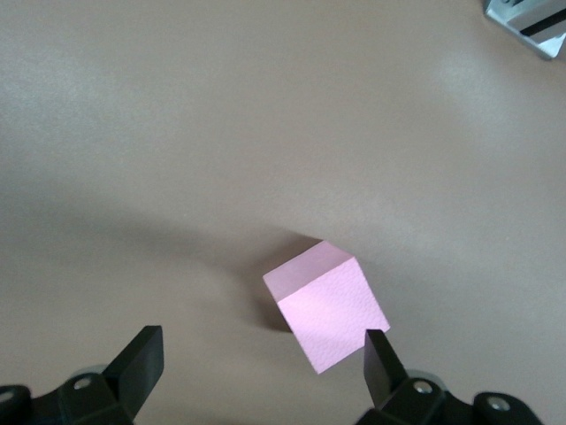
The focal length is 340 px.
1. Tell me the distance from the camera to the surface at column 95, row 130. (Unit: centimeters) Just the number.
24
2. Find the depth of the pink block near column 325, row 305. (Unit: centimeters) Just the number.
23
